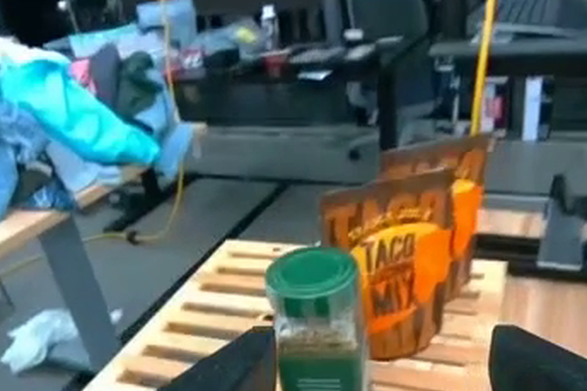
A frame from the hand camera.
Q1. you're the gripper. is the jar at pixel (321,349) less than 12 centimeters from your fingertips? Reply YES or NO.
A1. NO

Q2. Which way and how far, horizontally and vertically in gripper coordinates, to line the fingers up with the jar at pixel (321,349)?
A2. 1.3 centimeters left, 7.8 centimeters down

